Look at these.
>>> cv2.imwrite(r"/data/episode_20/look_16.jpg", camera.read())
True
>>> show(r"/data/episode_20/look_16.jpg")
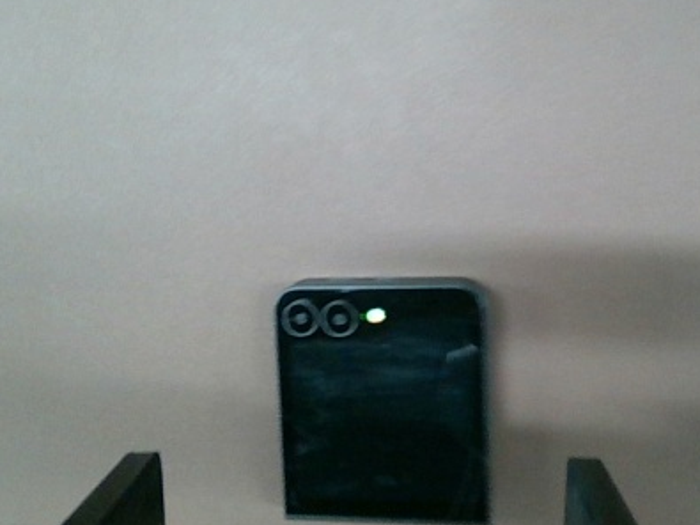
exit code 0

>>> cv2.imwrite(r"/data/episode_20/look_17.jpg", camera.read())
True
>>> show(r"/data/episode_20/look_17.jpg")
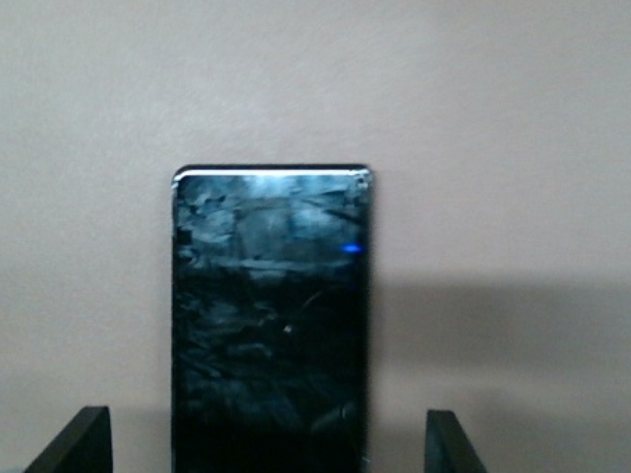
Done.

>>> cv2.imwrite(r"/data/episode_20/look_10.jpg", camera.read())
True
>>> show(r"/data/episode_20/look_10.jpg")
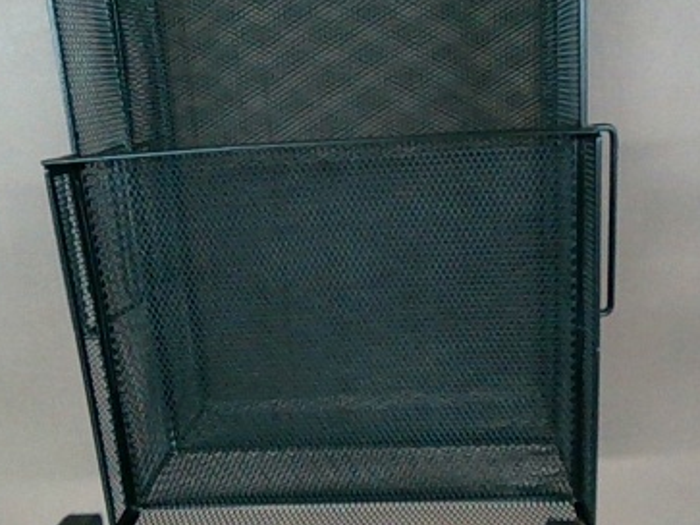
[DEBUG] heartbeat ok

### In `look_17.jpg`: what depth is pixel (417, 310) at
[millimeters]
202mm

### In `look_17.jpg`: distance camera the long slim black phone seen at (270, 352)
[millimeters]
199mm

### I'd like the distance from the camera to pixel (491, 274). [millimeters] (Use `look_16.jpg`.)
235mm

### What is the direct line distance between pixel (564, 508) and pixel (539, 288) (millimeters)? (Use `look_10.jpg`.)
149mm

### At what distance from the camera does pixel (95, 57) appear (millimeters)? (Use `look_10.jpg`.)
388mm

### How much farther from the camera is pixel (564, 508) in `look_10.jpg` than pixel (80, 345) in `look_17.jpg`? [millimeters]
163mm

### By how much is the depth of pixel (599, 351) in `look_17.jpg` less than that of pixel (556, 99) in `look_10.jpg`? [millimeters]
237mm

